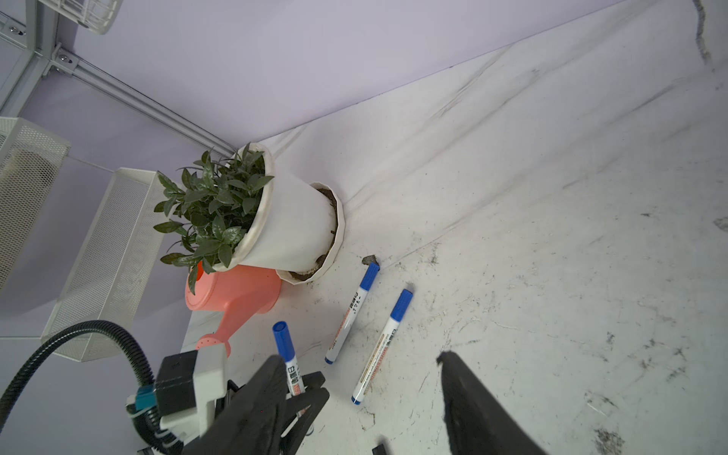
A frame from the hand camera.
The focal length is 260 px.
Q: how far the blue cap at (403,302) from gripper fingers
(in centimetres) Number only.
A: 21.0
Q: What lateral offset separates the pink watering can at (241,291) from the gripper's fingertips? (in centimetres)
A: left by 18.6
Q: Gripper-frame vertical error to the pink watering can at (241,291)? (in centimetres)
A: down by 17.9
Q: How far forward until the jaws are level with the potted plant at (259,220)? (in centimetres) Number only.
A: 19.3
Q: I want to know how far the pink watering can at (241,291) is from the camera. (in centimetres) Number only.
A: 39.6
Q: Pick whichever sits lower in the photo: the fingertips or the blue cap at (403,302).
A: the fingertips
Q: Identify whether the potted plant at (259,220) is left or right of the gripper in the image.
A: left
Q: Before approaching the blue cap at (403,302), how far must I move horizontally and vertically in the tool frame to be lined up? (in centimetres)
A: right by 4.9, then down by 12.2
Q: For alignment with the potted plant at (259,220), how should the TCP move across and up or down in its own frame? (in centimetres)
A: left by 11.5, then down by 3.8
